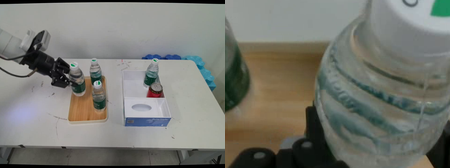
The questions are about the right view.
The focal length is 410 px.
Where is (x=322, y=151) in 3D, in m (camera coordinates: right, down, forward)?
(-0.005, 0.023, 0.140)

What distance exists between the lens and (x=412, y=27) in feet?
0.36

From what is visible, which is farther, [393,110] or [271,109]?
[271,109]

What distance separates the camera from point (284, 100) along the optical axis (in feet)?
1.27

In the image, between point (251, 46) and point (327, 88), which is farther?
point (251, 46)

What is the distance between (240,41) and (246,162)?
0.962 feet

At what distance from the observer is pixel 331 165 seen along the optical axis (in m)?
0.12

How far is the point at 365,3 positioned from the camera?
0.44m

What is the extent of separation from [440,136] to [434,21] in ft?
0.22

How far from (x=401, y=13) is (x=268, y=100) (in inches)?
11.42

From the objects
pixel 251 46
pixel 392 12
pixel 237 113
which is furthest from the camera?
pixel 251 46

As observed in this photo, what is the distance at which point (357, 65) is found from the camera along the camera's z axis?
0.14 metres

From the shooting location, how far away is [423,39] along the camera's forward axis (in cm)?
11.2

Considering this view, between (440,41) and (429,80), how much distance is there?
0.077ft

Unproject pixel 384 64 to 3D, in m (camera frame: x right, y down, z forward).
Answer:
(0.015, -0.006, 0.130)

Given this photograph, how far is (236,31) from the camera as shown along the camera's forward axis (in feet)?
1.36

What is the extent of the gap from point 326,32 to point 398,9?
31.1 cm

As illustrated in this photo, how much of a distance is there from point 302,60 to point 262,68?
40 mm

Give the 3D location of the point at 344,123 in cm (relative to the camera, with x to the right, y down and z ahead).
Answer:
(0.3, 1.5, 15.4)

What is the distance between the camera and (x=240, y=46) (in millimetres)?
391

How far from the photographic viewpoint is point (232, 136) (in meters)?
0.37

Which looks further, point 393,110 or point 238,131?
point 238,131

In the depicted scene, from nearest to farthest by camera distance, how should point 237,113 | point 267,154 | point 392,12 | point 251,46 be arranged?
point 392,12 < point 267,154 < point 237,113 < point 251,46
